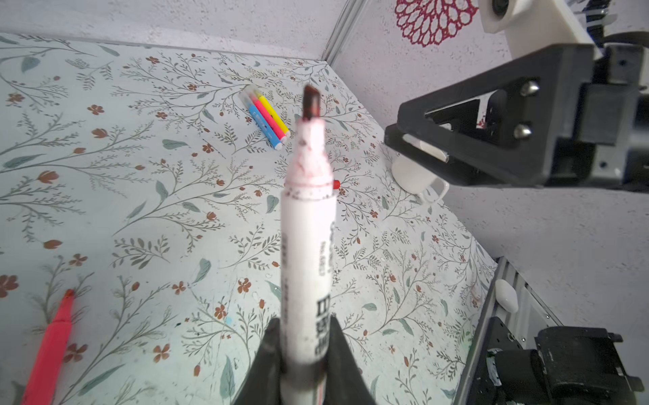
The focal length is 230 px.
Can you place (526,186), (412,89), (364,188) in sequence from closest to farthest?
1. (526,186)
2. (364,188)
3. (412,89)

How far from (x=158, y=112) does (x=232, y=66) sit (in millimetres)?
210

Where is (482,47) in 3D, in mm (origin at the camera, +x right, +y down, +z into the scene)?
(393, -317, 501)

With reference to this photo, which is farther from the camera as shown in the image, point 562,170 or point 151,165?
point 151,165

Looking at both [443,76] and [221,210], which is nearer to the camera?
[221,210]

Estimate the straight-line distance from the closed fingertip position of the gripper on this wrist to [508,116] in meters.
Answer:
0.153

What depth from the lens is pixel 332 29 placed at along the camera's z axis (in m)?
0.689

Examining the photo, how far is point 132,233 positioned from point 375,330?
325mm

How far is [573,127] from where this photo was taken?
0.374 ft

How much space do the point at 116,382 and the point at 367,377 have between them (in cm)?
25.9

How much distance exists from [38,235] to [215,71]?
1.216 ft

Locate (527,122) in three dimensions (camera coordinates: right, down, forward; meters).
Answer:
(0.119, -0.039, 0.121)

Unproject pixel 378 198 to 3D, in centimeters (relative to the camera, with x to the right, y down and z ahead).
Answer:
(15.3, -0.3, 47.5)

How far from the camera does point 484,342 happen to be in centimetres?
39.2

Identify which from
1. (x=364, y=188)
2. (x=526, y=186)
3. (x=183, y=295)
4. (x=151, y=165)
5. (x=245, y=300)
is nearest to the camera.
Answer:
(x=526, y=186)

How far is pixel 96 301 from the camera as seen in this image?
0.209 metres

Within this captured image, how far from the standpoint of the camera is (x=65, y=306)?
0.633 ft

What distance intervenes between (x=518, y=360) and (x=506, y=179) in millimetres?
374

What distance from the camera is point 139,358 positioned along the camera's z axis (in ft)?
0.663

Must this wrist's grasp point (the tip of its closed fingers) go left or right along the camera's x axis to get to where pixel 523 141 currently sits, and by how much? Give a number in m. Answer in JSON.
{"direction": "right", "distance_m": 0.117}

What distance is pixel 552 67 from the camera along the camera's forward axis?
114 millimetres

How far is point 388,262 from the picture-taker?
15.53 inches

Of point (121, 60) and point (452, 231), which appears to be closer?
point (121, 60)

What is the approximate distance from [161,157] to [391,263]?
39.1 centimetres

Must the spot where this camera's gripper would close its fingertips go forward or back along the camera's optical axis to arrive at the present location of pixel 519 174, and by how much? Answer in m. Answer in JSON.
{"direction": "forward", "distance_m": 0.026}

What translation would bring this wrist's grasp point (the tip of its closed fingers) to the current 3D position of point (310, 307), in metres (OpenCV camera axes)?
(0.002, -0.022, -0.028)

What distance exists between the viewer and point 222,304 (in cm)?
25.2
